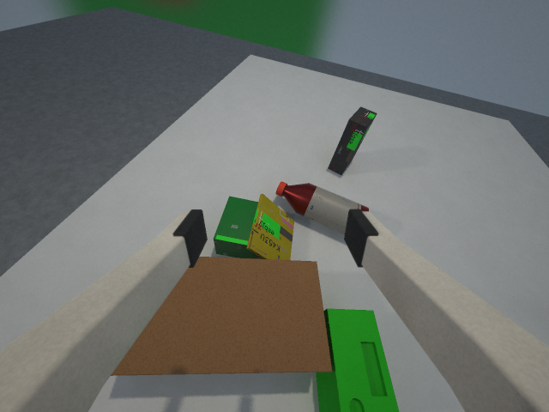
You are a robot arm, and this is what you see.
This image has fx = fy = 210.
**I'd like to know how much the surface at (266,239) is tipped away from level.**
about 42 deg

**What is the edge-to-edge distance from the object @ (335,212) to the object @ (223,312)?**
about 11.2 cm

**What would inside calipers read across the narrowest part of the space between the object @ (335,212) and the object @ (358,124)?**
about 12.3 cm

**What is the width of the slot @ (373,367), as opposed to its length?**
about 1.8 cm

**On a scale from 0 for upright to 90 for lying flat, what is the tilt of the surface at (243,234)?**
about 90 deg

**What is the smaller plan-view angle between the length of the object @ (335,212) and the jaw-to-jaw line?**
about 25 deg

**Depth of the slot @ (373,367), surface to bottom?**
about 0.6 cm

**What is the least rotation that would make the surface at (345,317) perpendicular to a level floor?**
about 90 deg

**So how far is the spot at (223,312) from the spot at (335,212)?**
about 25.6 cm

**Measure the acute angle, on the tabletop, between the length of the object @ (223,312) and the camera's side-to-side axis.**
about 1 deg

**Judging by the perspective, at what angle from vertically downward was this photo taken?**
about 39 deg

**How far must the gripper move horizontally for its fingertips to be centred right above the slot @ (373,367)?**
about 14.8 cm

